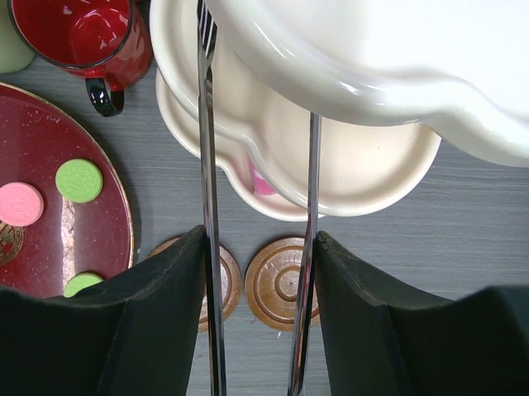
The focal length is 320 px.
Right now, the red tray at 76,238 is 0.270 m from the gripper tips.
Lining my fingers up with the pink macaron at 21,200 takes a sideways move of 0.241 m to the left.
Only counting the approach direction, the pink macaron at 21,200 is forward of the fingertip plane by 0.119 m.
